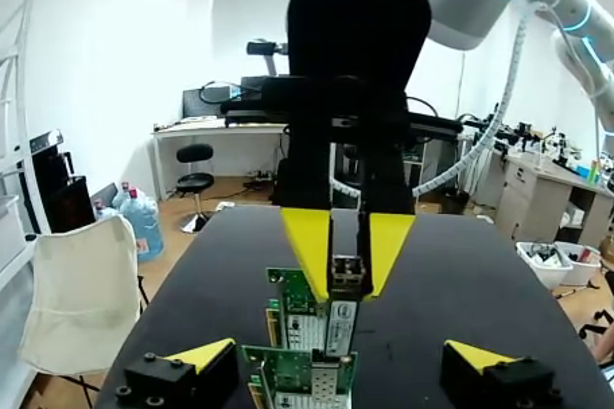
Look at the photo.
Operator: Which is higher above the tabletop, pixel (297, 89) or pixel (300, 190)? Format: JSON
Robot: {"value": "pixel (297, 89)"}
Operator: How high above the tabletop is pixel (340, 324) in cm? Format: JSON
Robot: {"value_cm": 17.8}
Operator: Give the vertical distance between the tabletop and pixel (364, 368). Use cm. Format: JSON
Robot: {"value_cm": 0.0}
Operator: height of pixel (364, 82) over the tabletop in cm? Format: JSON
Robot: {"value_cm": 28.4}
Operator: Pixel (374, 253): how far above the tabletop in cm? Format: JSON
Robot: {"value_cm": 20.6}
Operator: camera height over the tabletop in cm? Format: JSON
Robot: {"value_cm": 27.9}
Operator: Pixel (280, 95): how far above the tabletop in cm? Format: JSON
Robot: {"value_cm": 27.4}
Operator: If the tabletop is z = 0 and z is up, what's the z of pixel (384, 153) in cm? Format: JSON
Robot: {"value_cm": 24.3}
